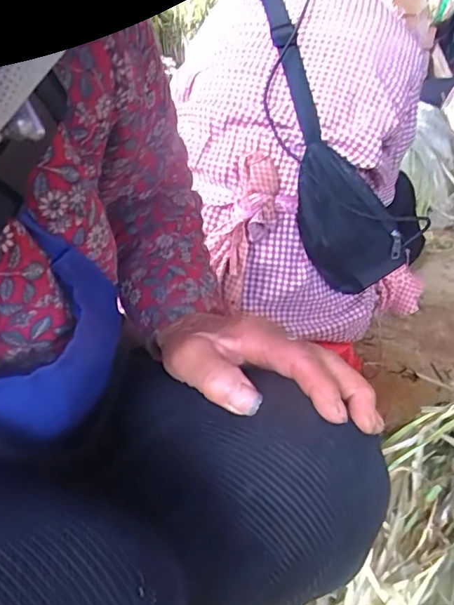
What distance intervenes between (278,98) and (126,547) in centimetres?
70.2

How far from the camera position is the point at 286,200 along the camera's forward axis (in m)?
0.753

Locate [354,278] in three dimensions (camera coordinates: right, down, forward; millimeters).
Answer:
(196, -36, 792)

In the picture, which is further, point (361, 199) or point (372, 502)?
point (361, 199)

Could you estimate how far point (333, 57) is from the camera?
0.783 meters

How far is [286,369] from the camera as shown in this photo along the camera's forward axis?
29.0 cm

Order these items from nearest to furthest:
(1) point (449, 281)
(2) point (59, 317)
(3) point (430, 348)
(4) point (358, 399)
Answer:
(2) point (59, 317), (4) point (358, 399), (3) point (430, 348), (1) point (449, 281)

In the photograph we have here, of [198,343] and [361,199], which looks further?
[361,199]

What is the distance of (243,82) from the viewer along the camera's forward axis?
761 millimetres

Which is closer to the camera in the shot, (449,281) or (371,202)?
(371,202)

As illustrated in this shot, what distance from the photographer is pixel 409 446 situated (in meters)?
0.466

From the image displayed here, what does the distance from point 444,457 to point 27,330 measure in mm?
367

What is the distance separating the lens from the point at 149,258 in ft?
1.253

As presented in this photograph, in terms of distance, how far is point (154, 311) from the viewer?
0.358 m

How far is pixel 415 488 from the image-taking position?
0.431m

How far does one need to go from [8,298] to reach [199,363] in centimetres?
11.2

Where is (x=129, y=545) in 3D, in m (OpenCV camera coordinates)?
(-0.035, 0.087, 0.186)

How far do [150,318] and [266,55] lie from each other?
1.866 ft

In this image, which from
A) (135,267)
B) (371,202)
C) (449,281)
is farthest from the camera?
(449,281)

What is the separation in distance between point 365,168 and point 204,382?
574 millimetres

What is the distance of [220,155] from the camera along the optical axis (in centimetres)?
75.9

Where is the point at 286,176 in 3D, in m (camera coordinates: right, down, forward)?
(0.087, -0.183, 0.748)

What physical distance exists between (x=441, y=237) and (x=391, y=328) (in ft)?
2.673
